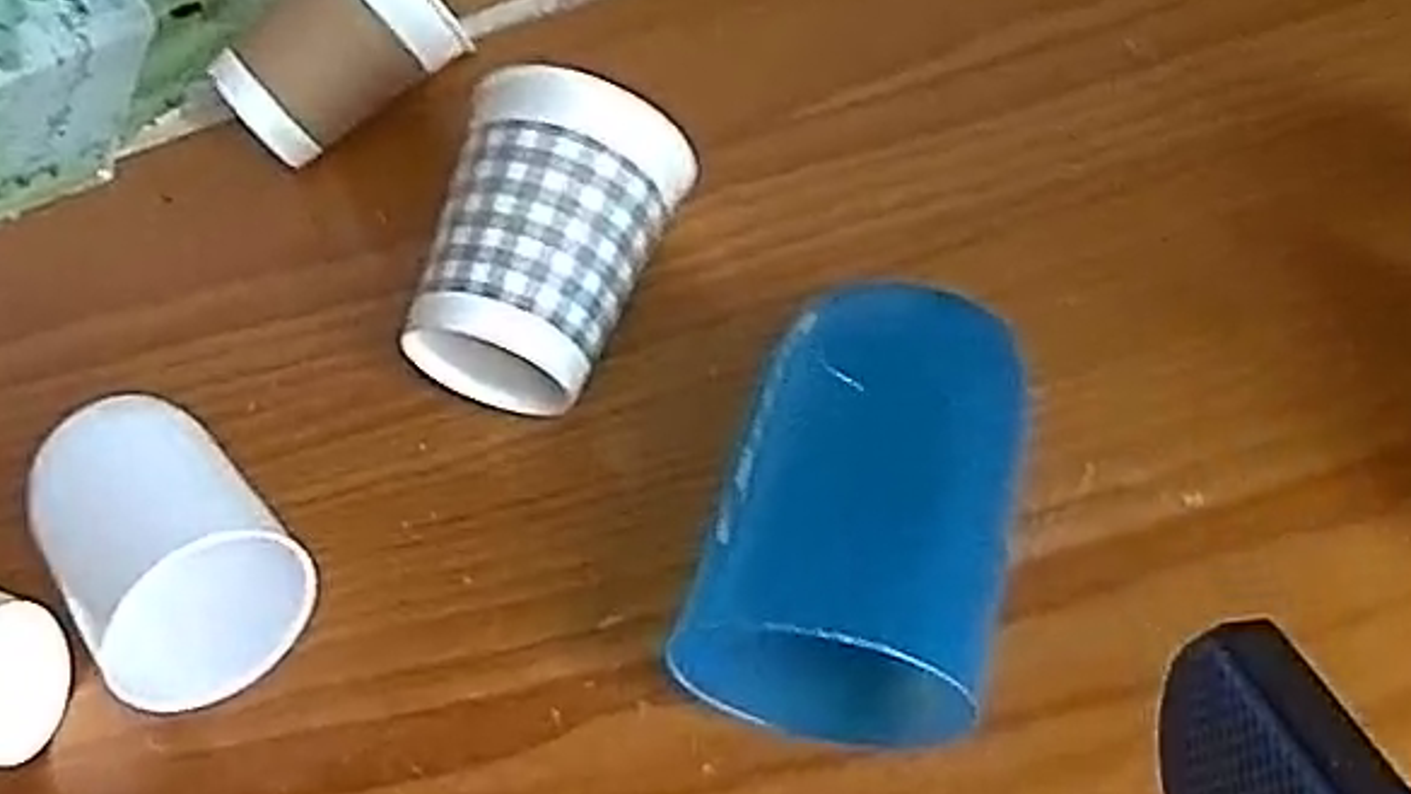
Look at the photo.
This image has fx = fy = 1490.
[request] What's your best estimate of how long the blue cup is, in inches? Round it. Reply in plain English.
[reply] Measured end to end, the blue cup is approximately 4 inches.
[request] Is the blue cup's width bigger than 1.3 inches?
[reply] yes
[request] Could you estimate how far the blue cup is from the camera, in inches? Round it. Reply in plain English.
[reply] The distance between the lens and the blue cup is 12 inches.
